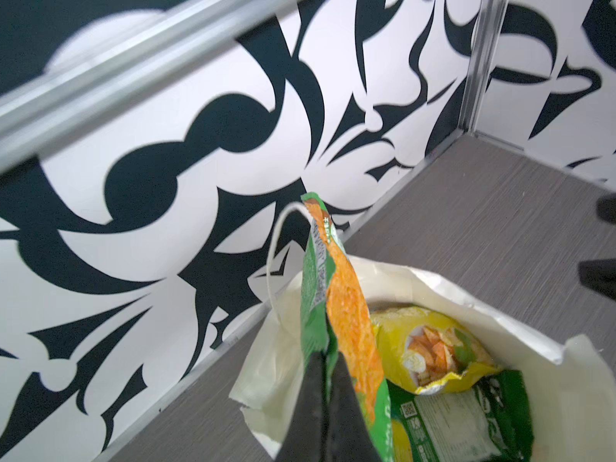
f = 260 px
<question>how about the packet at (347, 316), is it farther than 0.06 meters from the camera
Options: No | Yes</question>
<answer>Yes</answer>
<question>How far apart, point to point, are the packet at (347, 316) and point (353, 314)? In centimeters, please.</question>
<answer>0.5 centimeters</answer>
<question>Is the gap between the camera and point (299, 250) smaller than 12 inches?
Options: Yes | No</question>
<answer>No</answer>
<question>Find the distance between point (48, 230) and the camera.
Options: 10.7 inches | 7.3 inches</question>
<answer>10.7 inches</answer>
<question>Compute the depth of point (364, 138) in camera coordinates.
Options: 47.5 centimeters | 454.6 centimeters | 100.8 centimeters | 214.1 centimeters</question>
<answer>47.5 centimeters</answer>
